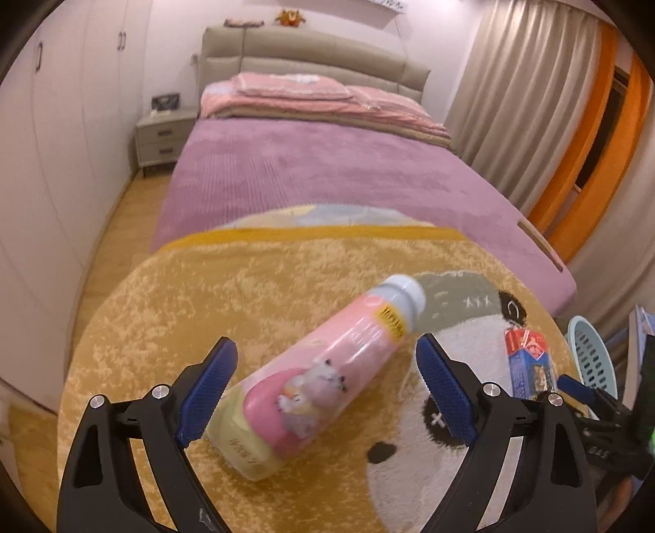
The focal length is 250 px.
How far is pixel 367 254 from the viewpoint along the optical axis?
0.822ft

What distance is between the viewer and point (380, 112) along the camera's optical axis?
1330mm

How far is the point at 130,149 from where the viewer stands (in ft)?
4.12

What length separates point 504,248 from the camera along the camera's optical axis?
76.5 cm

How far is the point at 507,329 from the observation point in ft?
0.75

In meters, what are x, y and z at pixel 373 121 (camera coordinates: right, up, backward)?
(0.281, 0.922, -1.343)

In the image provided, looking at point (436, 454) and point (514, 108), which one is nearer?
point (436, 454)

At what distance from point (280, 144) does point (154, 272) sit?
34.68 inches

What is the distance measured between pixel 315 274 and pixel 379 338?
9.3cm

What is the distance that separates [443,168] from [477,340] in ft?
4.13

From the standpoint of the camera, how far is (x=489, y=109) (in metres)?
1.58

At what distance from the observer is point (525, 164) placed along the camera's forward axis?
143.5 cm

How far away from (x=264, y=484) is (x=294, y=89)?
1.55 m

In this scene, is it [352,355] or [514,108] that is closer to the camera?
[352,355]

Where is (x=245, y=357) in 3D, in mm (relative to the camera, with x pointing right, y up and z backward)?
(-58, -59, -162)

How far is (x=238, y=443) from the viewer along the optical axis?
0.09 meters

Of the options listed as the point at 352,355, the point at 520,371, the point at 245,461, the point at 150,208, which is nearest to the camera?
the point at 245,461
